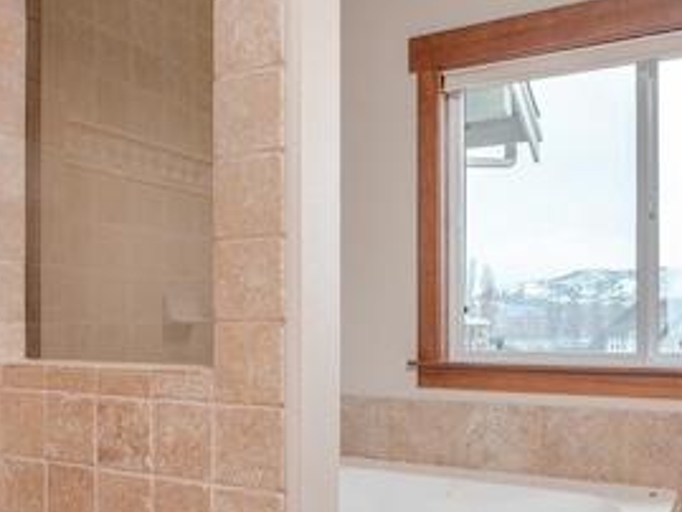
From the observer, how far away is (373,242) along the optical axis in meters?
3.00

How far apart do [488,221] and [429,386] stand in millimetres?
662

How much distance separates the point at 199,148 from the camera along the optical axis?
143cm

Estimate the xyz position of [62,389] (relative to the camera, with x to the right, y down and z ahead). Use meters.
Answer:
(-0.54, 0.26, 1.44)

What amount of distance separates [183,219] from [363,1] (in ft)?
6.33

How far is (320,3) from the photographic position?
1.32 metres

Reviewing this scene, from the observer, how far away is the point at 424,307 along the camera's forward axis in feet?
9.42

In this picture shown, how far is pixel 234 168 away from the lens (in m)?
1.29

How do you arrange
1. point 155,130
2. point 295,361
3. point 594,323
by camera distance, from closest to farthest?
point 295,361, point 155,130, point 594,323

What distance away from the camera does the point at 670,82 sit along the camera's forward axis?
104 inches

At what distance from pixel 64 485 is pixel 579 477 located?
176 centimetres

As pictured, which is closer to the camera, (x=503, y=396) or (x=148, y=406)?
(x=148, y=406)

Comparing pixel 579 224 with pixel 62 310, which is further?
pixel 579 224

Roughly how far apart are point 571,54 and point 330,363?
73.3 inches

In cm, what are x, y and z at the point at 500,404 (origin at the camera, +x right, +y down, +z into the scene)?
(57, 54, 269)

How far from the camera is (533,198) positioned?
112 inches

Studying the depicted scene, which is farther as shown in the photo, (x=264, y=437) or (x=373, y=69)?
(x=373, y=69)

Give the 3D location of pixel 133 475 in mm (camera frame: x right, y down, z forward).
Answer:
(-376, 398, 1337)

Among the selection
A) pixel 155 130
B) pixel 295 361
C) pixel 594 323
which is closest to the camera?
pixel 295 361

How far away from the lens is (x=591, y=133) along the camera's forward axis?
9.07ft

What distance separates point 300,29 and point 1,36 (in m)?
0.77

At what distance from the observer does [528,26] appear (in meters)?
2.76

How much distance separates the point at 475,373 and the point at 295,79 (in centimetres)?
176
